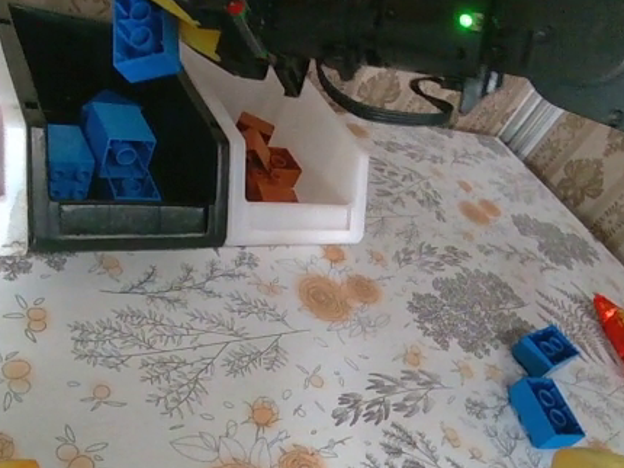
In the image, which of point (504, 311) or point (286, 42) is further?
point (504, 311)

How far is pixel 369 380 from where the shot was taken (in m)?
0.37

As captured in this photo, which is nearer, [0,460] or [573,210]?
[0,460]

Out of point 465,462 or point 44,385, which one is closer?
point 44,385

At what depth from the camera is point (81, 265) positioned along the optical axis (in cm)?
33.7

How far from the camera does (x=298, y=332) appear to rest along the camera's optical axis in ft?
1.24

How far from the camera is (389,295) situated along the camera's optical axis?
454 millimetres

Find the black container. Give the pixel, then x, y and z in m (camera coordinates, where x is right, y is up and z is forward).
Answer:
[128,224], at (-0.107, 0.005, 0.327)

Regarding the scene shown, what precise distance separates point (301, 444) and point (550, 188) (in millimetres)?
679

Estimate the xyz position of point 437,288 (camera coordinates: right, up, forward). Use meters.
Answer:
(0.108, -0.047, 0.493)

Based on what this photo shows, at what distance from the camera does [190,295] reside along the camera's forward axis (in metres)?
0.36

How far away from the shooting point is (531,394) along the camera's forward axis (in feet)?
1.32

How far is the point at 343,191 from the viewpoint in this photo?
0.44 meters

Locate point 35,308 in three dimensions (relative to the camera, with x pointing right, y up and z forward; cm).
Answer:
(-15.2, -4.1, 30.1)

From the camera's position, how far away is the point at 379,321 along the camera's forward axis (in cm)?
42.3

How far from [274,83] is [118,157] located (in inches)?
7.42

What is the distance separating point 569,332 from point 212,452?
1.275ft

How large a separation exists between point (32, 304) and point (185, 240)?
0.10 m
